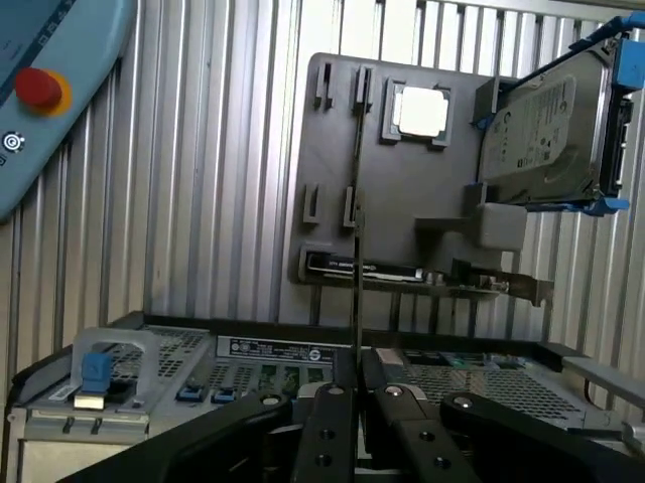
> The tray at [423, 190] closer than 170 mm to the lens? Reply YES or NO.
NO
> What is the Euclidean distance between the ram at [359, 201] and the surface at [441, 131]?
About 102 mm, straight-line.
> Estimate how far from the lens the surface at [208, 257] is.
Looks like 373 mm.
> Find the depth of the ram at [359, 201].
Approximately 360 mm.
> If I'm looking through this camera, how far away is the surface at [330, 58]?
The surface at [330, 58] sits about 368 mm away.
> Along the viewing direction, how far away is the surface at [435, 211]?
Approximately 382 mm.
